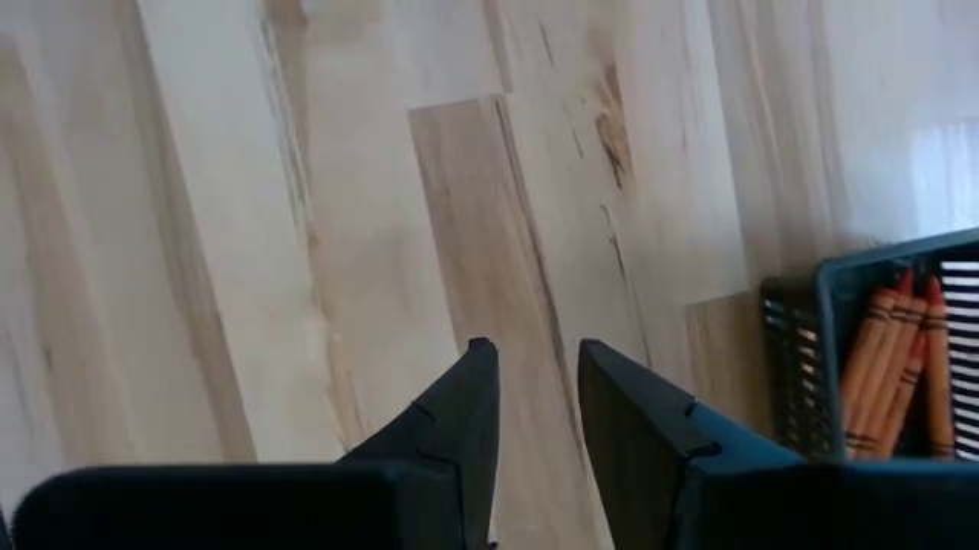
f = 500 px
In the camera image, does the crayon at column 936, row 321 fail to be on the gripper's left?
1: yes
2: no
1: yes
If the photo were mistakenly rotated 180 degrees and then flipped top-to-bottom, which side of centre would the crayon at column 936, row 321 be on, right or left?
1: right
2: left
2: left
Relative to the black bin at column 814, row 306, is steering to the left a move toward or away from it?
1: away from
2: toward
1: away from
